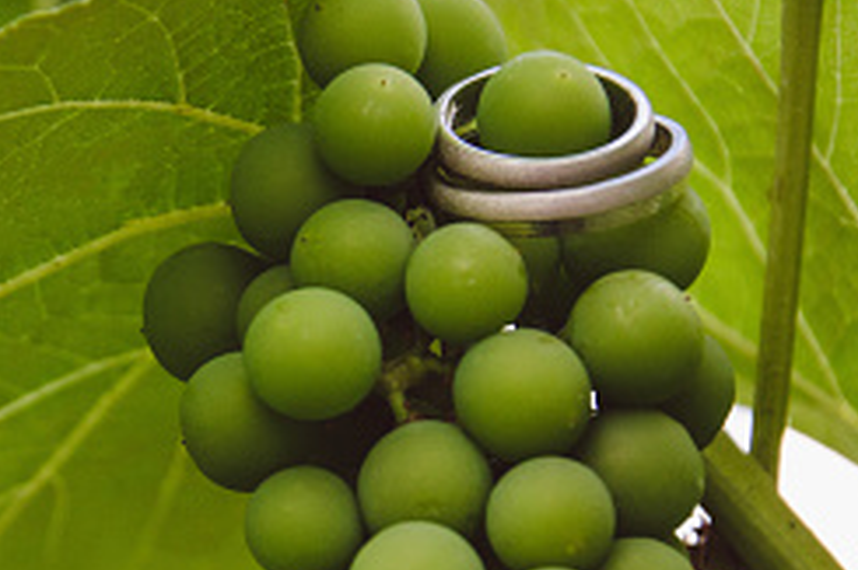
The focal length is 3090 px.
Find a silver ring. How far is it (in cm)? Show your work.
Pixel: (576, 197)
Opposite edges: (443, 211), (688, 169)
Apparent size = √((688 − 443)² + (211 − 169)²) = 249 px
Actual size ≈ 2.1 cm
Depth = focal length × actual size ÷ apparent size = 3090 × 2.1 ÷ 249 = 26.1 cm
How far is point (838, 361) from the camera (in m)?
0.35
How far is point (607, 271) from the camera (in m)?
0.26
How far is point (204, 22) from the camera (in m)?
0.29
